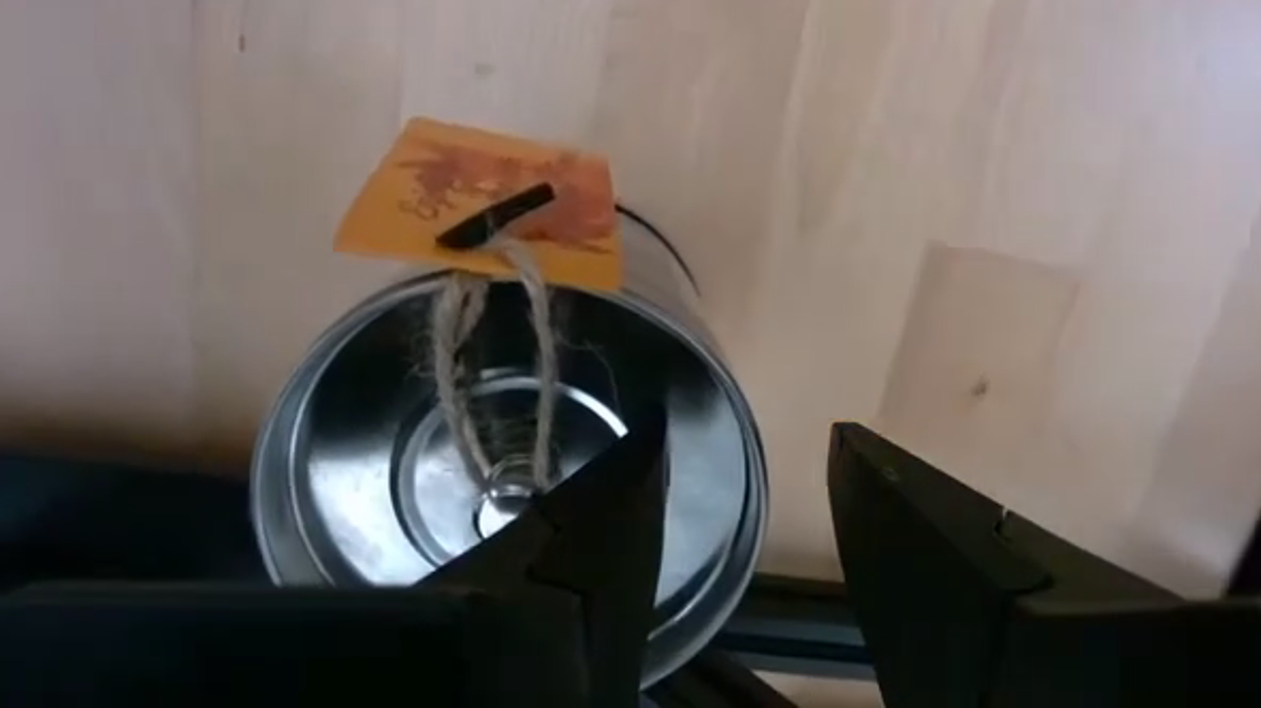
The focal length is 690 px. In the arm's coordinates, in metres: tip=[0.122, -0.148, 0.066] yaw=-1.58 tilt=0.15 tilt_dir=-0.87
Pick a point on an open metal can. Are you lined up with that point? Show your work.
Open metal can: at (504, 472)
Going straight down, the gripper lands at: (744, 451)
Offset right in the image ≈ -0.037 m
Offset up in the image ≈ 0.000 m
Image right, in the arm's axes = (cos(yaw), sin(yaw)) = (cos(-1.58), sin(-1.58)) = (-0.009, -1.000)
Image up, in the arm's axes = (-sin(yaw), cos(yaw)) = (1.000, -0.009)
Move = offset right × image right + offset up × image up = -0.037 × (-0.009, -1.000) + 0.000 × (1.000, -0.009) = (0.000, 0.037) m
New position = tip + move = (0.122, -0.148) + (0.000, 0.037) = (0.122, -0.111) m
Length of the move = √(0.000² + 0.037²) = 0.037 m
Lined up (within 0.02 m)? 0.037 ≥ 0.02, so no
